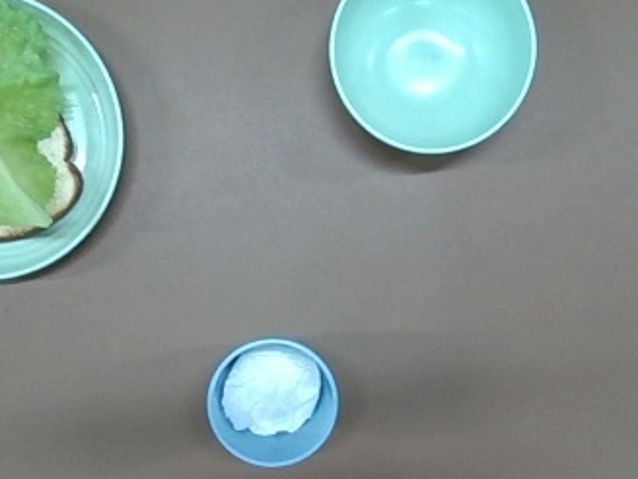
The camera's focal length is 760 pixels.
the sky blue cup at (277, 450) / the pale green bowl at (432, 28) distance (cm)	31
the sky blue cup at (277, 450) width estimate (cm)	9
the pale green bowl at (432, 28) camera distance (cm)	52
